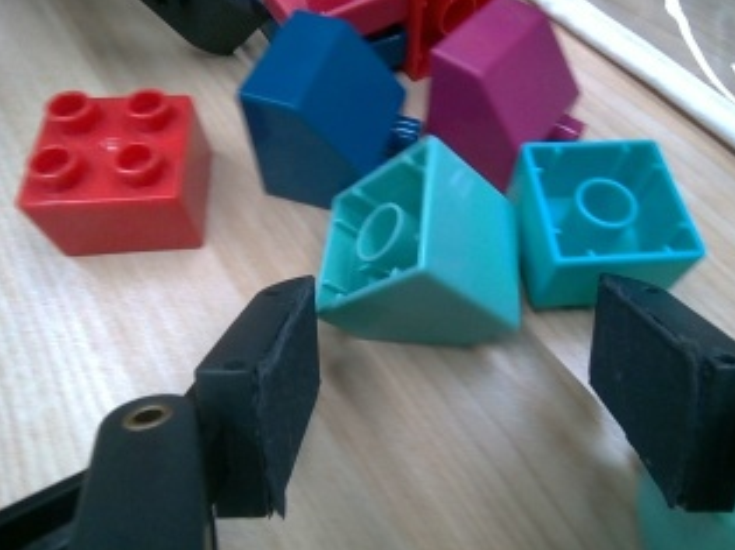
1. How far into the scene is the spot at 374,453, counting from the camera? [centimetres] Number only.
10.0
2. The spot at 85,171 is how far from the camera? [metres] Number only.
0.112
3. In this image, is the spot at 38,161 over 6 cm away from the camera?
Yes
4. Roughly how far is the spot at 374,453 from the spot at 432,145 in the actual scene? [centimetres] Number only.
6.2
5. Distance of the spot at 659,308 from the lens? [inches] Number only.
2.9
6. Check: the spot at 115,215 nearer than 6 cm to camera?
No
